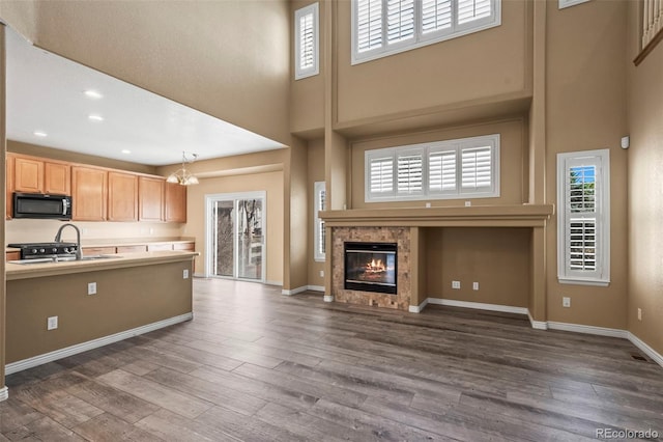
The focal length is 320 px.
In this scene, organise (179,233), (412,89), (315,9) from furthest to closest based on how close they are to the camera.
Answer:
(179,233), (315,9), (412,89)

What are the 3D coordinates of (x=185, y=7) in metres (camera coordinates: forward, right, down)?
(3.91, -1.80, -2.63)

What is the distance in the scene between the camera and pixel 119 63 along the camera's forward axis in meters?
3.25

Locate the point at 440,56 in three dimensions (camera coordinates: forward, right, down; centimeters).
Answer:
(474, 163, -245)

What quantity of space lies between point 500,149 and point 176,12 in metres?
4.77

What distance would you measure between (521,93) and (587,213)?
1720 millimetres

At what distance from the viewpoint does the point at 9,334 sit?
2.79 m

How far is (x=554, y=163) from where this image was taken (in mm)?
3982

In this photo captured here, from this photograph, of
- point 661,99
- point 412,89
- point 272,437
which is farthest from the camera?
point 412,89

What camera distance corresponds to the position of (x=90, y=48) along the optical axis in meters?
3.01

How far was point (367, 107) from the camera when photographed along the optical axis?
17.3 ft

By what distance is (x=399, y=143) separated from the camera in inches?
221

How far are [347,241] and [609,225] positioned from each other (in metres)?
3.46

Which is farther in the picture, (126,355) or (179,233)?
(179,233)

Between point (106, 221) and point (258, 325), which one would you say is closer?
point (258, 325)

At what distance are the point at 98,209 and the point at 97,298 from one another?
154 inches

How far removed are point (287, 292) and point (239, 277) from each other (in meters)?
2.16

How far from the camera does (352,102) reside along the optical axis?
5.42m

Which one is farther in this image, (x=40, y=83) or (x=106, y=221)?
(x=106, y=221)

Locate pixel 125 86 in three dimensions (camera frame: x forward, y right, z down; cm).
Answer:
(342, -222, -145)

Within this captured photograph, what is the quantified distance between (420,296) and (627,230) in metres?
2.61

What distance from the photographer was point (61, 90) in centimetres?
354

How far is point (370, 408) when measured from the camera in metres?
2.27
